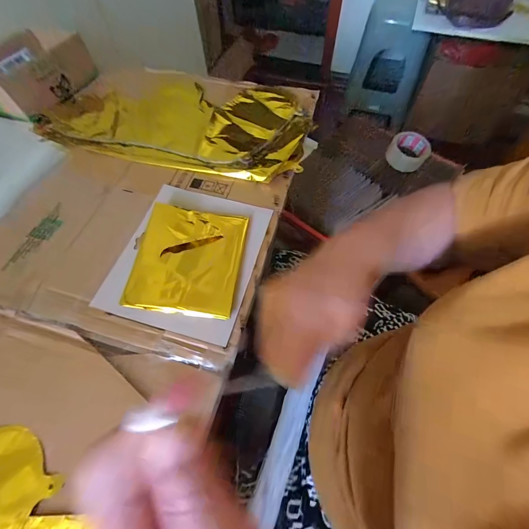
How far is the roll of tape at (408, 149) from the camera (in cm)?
71.0
